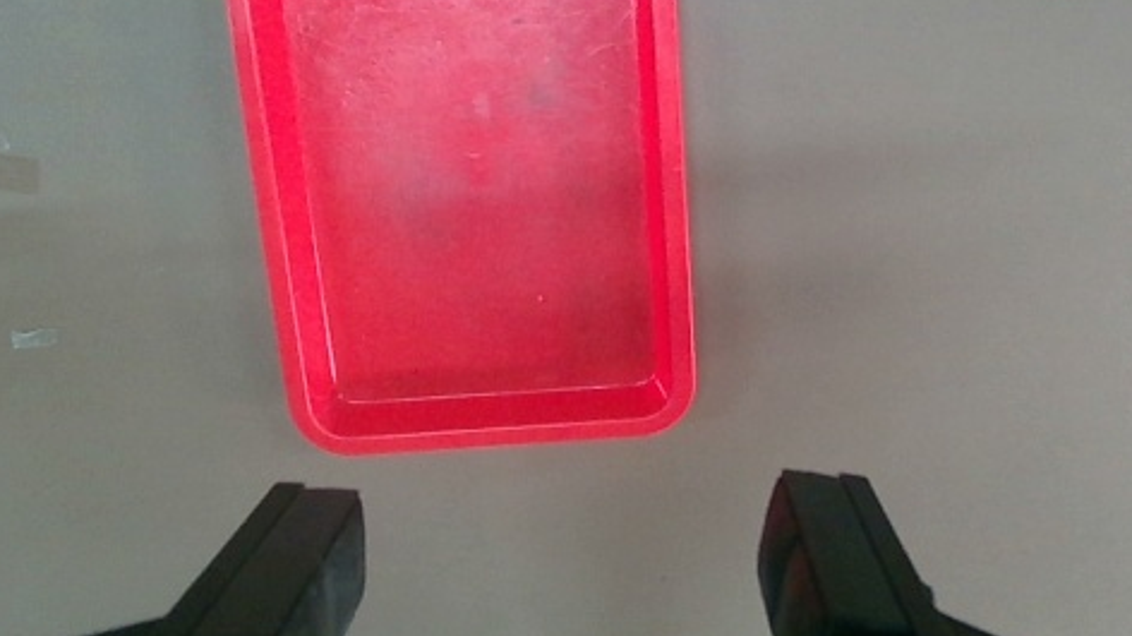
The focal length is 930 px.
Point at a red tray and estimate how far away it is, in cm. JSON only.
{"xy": [461, 85], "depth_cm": 58.7}
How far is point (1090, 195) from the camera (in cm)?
61.1
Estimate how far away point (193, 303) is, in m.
0.616
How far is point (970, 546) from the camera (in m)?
0.667
